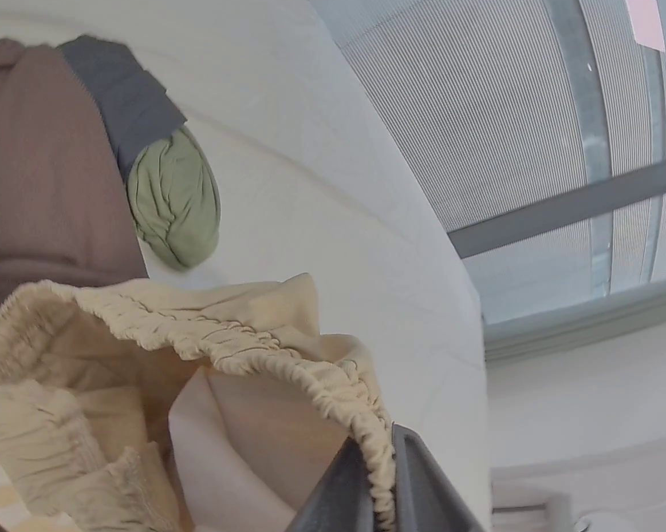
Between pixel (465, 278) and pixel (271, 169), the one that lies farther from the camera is pixel (465, 278).
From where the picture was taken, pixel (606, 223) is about 111.5 centimetres away.
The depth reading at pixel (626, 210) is 103.0 centimetres.
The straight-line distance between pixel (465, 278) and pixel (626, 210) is 92.6 centimetres.
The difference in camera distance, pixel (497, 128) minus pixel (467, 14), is 28.4 centimetres.
